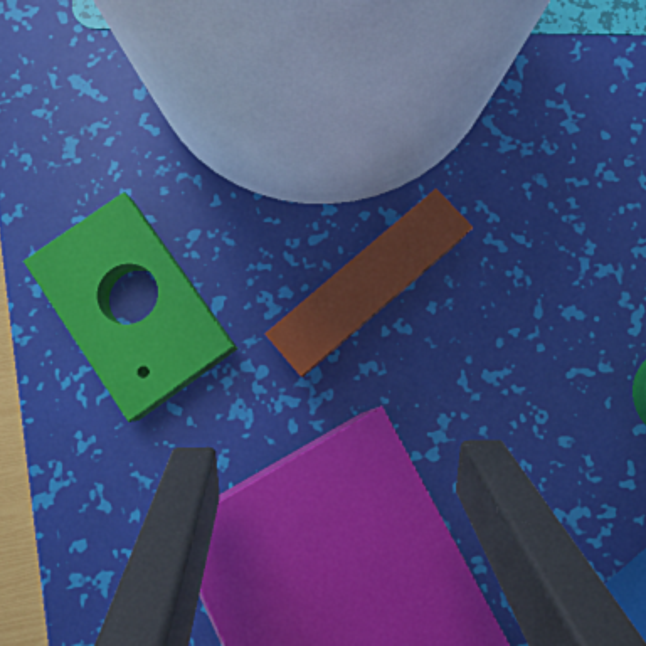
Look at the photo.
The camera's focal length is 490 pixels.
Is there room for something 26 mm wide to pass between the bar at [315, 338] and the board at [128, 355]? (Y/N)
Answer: N
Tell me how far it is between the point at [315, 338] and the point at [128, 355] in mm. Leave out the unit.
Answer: 72
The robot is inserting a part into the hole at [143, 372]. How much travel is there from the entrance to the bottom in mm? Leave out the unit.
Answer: 5
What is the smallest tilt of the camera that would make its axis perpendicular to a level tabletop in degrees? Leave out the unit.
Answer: 8
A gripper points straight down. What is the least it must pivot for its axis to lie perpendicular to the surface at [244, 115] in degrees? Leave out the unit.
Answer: 89
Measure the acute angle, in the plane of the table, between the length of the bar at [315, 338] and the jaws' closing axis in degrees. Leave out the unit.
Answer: 39
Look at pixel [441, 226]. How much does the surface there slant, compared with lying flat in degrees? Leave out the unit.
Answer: 0
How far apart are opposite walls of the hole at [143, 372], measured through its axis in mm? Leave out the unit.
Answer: 5
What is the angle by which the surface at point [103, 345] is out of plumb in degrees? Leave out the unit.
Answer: 90
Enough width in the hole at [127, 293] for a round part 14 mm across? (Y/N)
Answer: Y
